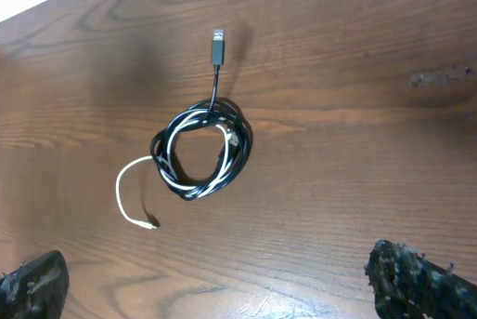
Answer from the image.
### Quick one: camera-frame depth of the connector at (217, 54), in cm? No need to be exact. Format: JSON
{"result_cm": 35}

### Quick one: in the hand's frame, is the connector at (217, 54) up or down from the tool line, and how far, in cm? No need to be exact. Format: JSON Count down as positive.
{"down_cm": -4}

